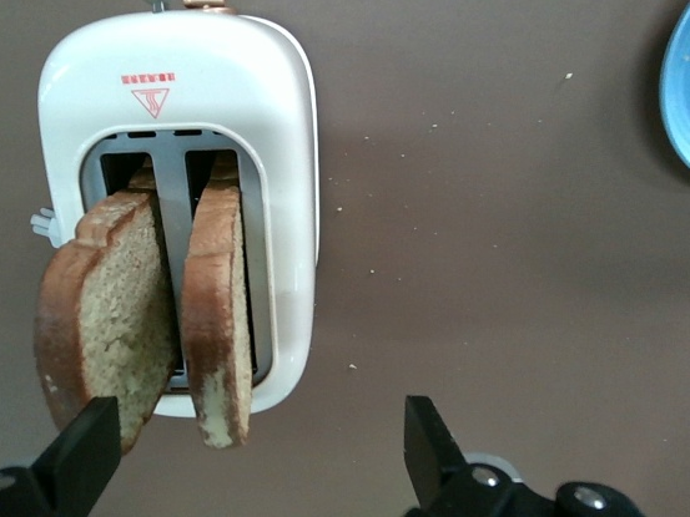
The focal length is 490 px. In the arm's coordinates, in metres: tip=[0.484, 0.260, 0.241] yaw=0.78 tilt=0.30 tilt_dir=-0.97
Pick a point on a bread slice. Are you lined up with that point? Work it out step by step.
Bread slice: pixel (213, 320)
Spot straight below the gripper: (283, 281)
Gap right in the image ≈ -0.019 m
Gap up in the image ≈ 0.022 m, ignoring height (the point only appears below the landing spot because of the viewpoint)
Image right, in the arm's axes = (cos(yaw), sin(yaw)) = (cos(0.78), sin(0.78)) = (0.711, 0.703)
Image up, in the arm's axes = (-sin(yaw), cos(yaw)) = (-0.703, 0.711)
Move = gap right × image right + gap up × image up = -0.019 × (0.711, 0.703) + 0.022 × (-0.703, 0.711) = (-0.029, 0.002) m
New position = tip + move = (0.484, 0.260) + (-0.029, 0.002) = (0.455, 0.262) m
Length of the move = √((-0.029)² + 0.002²) = 0.029 m
Lined up (within 0.02 m)? 0.029 ≥ 0.02, so no
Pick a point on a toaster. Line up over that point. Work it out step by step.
Toaster: pixel (170, 87)
Spot straight below the gripper: (283, 281)
Gap right in the image ≈ -0.047 m
Gap up in the image ≈ 0.096 m
Image right, in the arm's axes = (cos(yaw), sin(yaw)) = (cos(0.78), sin(0.78)) = (0.711, 0.703)
Image up, in the arm's axes = (-sin(yaw), cos(yaw)) = (-0.703, 0.711)
Move = gap right × image right + gap up × image up = -0.047 × (0.711, 0.703) + 0.096 × (-0.703, 0.711) = (-0.101, 0.035) m
New position = tip + move = (0.484, 0.260) + (-0.101, 0.035) = (0.383, 0.295) m
Length of the move = √((-0.101)² + 0.035²) = 0.107 m
Lined up already (within 0.02 m)? 0.107 ≥ 0.02, so no
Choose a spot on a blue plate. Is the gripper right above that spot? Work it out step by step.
Blue plate: pixel (671, 102)
Spot straight below the gripper: (283, 281)
Gap right in the image ≈ 0.270 m
Gap up in the image ≈ 0.067 m
Image right, in the arm's axes = (cos(yaw), sin(yaw)) = (cos(0.78), sin(0.78)) = (0.711, 0.703)
Image up, in the arm's axes = (-sin(yaw), cos(yaw)) = (-0.703, 0.711)
Move = gap right × image right + gap up × image up = 0.270 × (0.711, 0.703) + 0.067 × (-0.703, 0.711) = (0.145, 0.237) m
New position = tip + move = (0.484, 0.260) + (0.145, 0.237) = (0.629, 0.497) m
Length of the move = √(0.145² + 0.237²) = 0.278 m
Lined up (within 0.02 m)? 0.278 ≥ 0.02, so no
